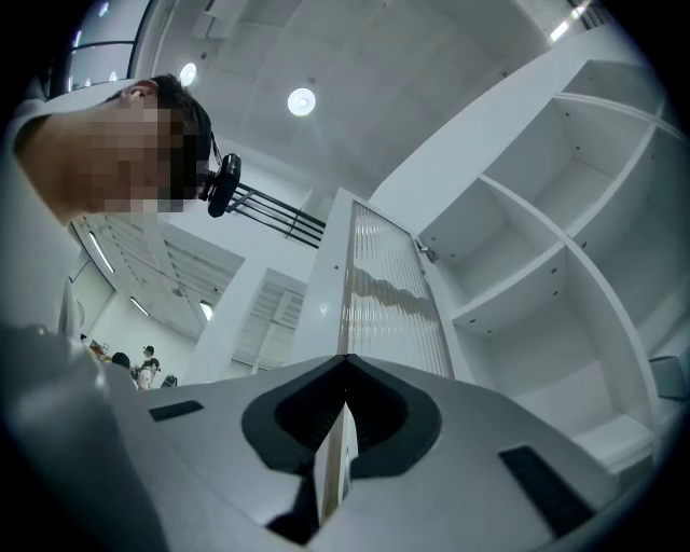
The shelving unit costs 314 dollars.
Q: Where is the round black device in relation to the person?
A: The round black device is on the front of the person's head.
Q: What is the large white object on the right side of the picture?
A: It is a white shelving unit with open, empty compartments.
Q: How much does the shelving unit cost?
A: The shelving unit costs 314 dollars.
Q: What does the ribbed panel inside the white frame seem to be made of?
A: It seems to be made of clear ribbed glass or plastic.
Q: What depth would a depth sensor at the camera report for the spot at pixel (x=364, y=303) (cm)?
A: 22.7
